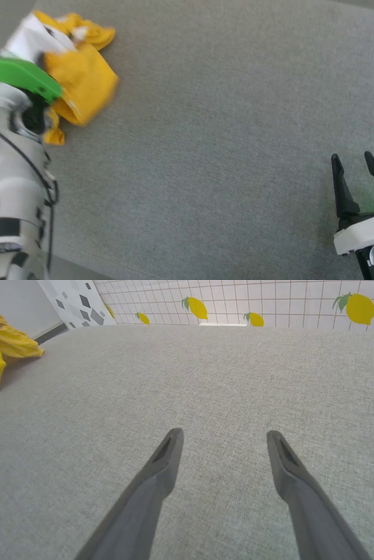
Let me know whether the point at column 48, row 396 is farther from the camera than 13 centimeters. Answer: yes
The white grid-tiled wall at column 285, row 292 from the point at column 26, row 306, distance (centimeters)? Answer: ~190.0 centimeters
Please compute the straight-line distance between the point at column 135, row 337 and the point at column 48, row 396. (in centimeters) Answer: ~16.1 centimeters
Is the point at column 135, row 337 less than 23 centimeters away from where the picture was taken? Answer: no
